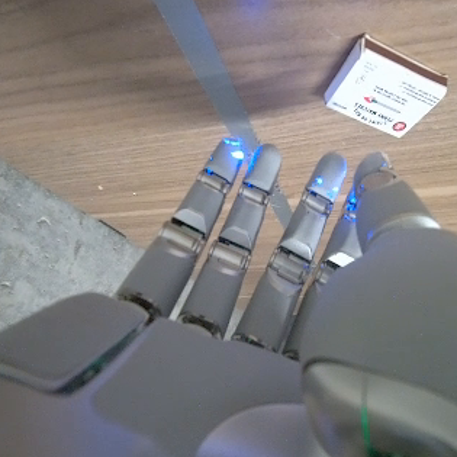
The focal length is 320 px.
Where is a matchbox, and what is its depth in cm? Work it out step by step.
Location: (386, 86)
Edges: (341, 67), (427, 113)
Size in pixels = sqrt((427 - 341)^2 + (113 - 67)^2) = 98 px
Real size ≈ 5.7 cm
Distance = focal length * real size / size in pixels = 320 * 5.7 / 98 = 18.6 cm
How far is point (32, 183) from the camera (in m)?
0.30
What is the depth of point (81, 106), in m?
0.21
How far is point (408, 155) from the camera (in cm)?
23.5
